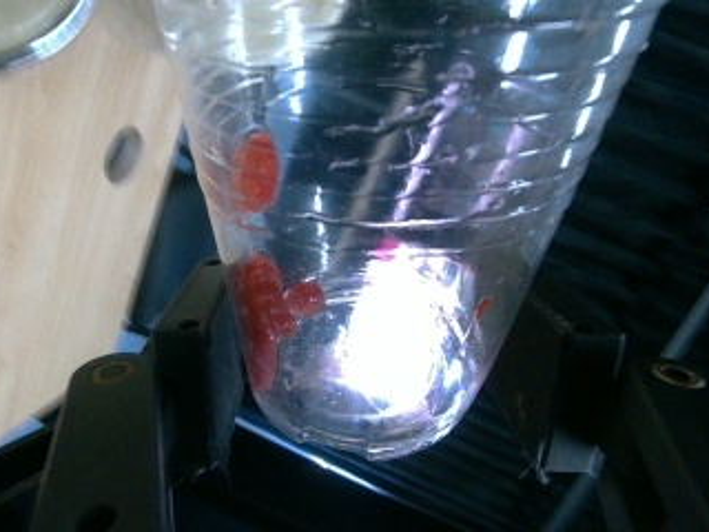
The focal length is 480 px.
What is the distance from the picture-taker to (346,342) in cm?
7.2

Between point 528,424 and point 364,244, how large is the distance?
0.148 ft

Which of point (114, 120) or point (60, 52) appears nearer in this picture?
point (60, 52)

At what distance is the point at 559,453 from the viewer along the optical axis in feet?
0.26

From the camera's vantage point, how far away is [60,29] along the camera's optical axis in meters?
0.11

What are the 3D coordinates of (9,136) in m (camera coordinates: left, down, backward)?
(0.199, -0.075, -0.261)

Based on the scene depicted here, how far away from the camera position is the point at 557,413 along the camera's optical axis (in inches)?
3.01

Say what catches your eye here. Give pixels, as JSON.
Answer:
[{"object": "clear ribbed plastic cup", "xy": [377, 209]}]

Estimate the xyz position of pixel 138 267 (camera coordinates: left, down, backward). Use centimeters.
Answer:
(22.8, 0.1, -49.1)

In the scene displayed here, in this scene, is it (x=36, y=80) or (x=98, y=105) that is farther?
(x=98, y=105)

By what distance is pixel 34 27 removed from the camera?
104 millimetres

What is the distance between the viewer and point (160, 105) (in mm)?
402

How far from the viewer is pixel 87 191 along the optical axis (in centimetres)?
35.5

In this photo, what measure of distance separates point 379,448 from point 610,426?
0.04m

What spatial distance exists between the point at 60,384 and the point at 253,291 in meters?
0.47

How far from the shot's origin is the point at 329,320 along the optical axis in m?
0.07

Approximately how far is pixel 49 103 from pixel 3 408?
251 millimetres

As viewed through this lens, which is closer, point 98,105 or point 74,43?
point 74,43
